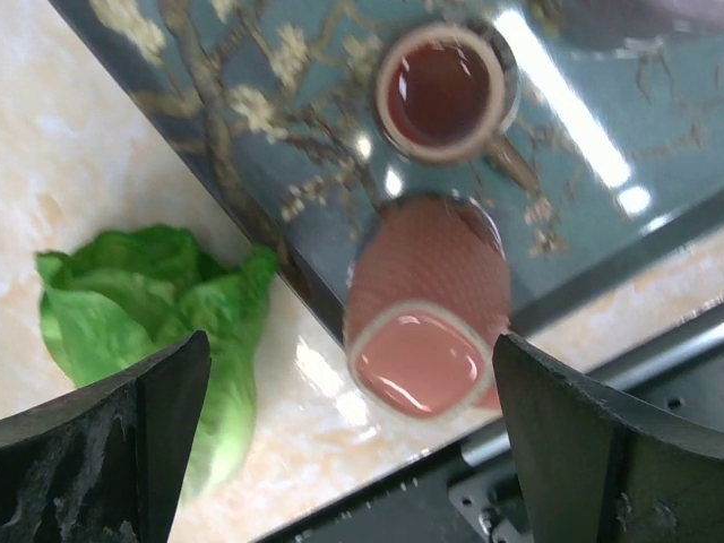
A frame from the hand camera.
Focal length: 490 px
Pick whichever of the mug at (427, 328) and the tray at (677, 157) is closer to the fingertips. Answer: Closest is the mug.
